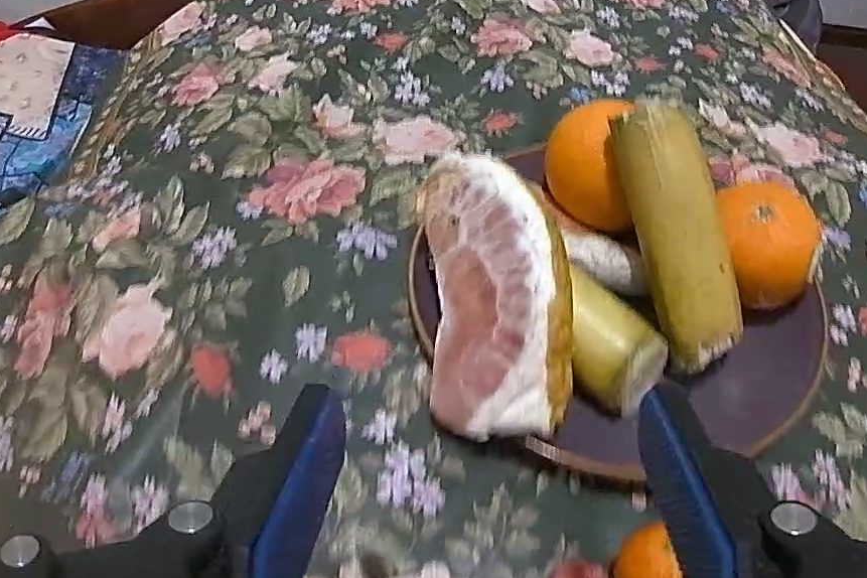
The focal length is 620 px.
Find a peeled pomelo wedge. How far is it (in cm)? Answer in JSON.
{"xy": [501, 351], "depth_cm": 21.2}
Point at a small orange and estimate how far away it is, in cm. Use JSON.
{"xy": [770, 229], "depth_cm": 25.4}
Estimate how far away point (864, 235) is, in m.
0.33
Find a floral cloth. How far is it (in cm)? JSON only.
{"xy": [70, 374], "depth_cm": 21.3}
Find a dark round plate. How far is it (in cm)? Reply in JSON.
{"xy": [758, 388], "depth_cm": 24.4}
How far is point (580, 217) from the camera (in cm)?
29.4
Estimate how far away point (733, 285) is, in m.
0.24
